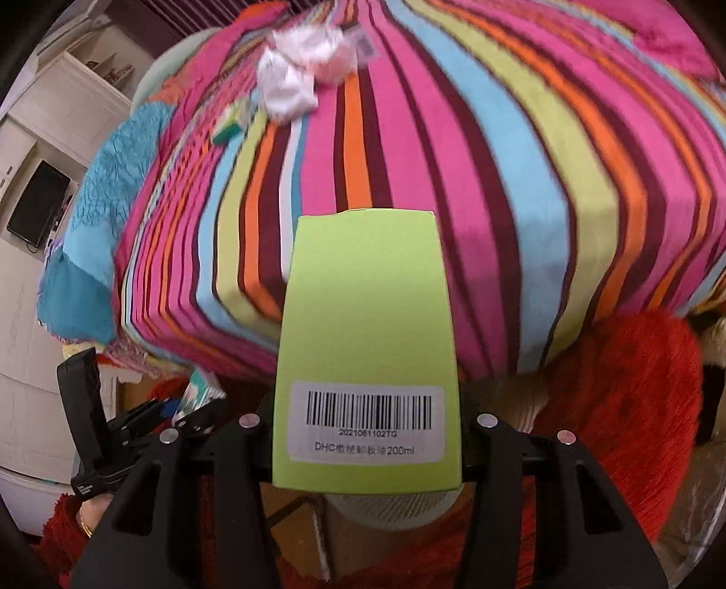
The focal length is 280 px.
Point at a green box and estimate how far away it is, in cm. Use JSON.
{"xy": [368, 317], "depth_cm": 7.9}
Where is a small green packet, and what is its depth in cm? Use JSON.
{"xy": [232, 123], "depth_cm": 27.6}
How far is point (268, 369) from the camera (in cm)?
36.2
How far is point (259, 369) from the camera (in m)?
0.369
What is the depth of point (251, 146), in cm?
26.0
